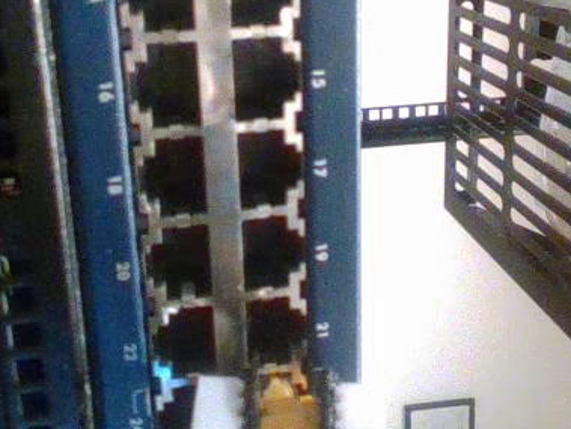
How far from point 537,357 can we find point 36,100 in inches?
147.56

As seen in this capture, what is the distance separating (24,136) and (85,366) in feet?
0.124

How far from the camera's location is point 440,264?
3278 millimetres

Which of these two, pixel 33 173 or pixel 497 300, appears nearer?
pixel 33 173

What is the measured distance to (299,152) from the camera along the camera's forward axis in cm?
14.1

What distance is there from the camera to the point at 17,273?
0.422ft

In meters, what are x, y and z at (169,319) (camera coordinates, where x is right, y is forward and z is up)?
(-0.018, 0.147, -0.017)

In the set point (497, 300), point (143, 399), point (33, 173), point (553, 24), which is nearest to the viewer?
point (33, 173)

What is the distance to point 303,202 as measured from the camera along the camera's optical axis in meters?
0.144

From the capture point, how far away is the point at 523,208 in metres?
0.472

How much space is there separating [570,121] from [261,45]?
30.4 cm

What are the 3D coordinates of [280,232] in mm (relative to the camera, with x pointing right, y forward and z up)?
(-1, 145, -3)

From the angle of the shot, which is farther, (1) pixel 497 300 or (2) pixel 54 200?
(1) pixel 497 300

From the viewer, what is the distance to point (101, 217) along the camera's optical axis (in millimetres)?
138

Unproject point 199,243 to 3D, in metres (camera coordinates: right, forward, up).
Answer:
(-0.013, 0.144, -0.004)

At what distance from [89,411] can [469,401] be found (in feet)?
12.105

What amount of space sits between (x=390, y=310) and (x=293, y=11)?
3.234 m

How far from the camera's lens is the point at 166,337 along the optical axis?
0.148 metres

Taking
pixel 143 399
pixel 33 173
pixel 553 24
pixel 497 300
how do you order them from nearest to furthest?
pixel 33 173, pixel 143 399, pixel 553 24, pixel 497 300

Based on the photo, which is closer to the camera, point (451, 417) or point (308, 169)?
point (308, 169)

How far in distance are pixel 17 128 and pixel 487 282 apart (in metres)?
3.519

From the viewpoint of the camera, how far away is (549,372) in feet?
12.159

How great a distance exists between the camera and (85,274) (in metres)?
0.141
